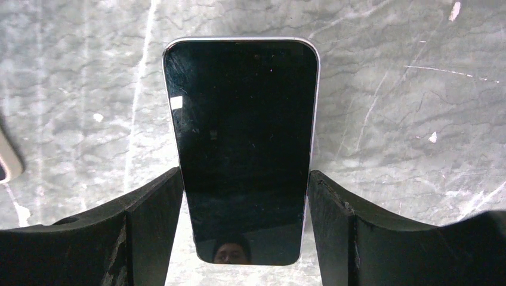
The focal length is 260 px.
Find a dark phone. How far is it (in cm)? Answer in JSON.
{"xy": [243, 81], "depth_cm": 12.0}
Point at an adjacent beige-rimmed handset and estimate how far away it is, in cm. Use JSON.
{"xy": [11, 167], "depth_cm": 21.1}
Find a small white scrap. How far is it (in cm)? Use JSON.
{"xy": [456, 13], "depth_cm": 12.8}
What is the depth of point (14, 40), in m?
0.177
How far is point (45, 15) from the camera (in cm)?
16.6
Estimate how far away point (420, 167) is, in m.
0.160
